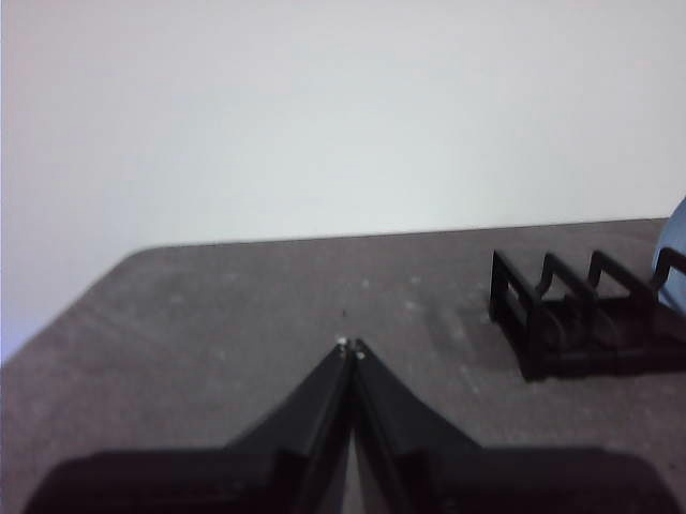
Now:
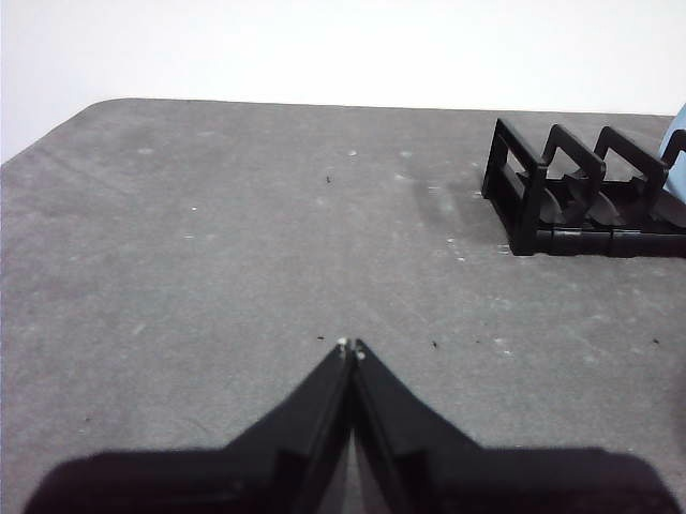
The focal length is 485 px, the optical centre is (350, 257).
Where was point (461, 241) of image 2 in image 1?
[474, 370]
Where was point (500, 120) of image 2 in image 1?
[496, 252]
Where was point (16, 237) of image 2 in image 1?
[62, 398]
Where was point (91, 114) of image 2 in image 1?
[127, 266]
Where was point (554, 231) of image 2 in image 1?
[561, 356]
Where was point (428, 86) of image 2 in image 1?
[430, 212]
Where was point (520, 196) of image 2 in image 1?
[523, 324]
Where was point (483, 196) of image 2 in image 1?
[491, 320]
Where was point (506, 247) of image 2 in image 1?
[518, 373]
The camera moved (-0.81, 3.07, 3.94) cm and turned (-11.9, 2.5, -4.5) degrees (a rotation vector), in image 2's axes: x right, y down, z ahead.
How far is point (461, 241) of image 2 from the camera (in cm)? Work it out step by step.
Same point in image 1: (474, 370)
Lens distortion: small
Corrected for the turn = (474, 370) rotated by (11.9, -2.5, 4.5) degrees = (444, 275)
Parallax in y = 275 - 241 = 34 px
Pixels from centre = 275 - 257 = 18 px
Depth = (focal length * move down - pixels from centre * move ahead) / parallax = (485 * 3.07 - 18 * 3.94) / 34 = (1488.95 - 70.92) / 34 = 1418.03 / 34 = 41.7 cm
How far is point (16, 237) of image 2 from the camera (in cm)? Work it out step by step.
Same point in image 1: (62, 398)
Lens distortion: small
Corrected for the turn = (62, 398) rotated by (11.9, -2.5, 4.5) degrees = (37, 273)
Parallax in y = 273 - 237 = 36 px
Pixels from centre = 273 - 257 = 16 px
Depth = (focal length * move down - pixels from centre * move ahead) / parallax = (485 * 3.07 - 16 * 3.94) / 36 = (1488.95 - 63.04) / 36 = 1425.91 / 36 = 39.6 cm
